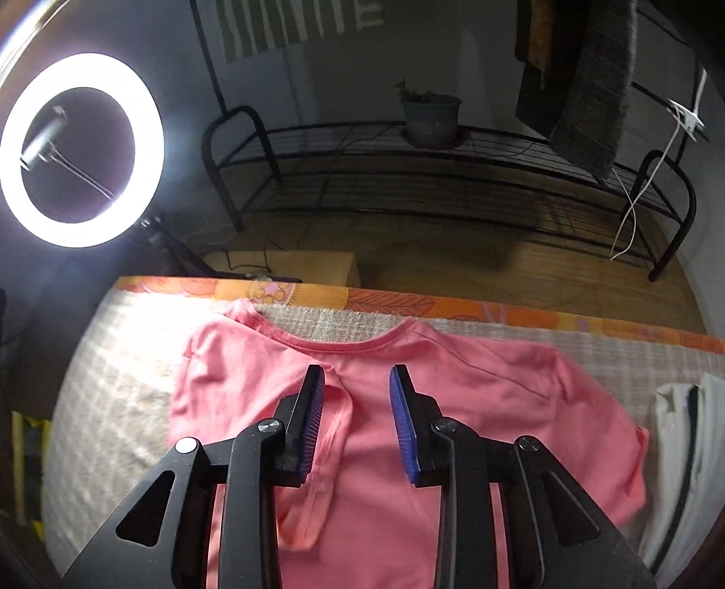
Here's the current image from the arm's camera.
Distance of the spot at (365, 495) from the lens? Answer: 5.3in.
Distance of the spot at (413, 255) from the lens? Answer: 28.1in.
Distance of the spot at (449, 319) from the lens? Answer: 8.5in.
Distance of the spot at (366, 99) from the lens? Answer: 33.8in.
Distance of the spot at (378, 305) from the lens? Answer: 9.3in.
